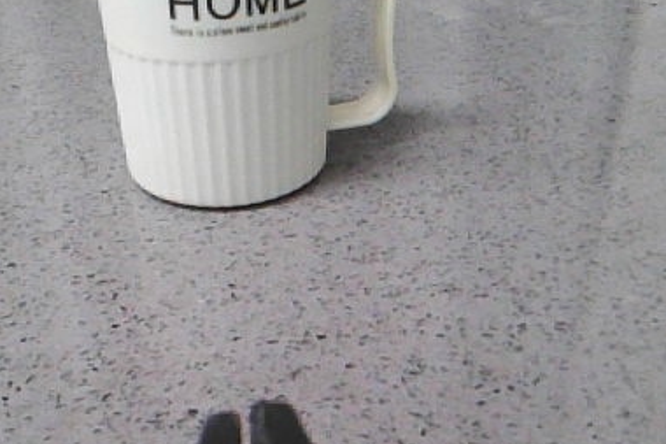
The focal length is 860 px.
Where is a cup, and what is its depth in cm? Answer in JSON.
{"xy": [225, 39], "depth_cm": 26.7}
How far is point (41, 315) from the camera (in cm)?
25.4
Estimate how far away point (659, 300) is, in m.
0.25
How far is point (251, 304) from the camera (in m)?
0.25
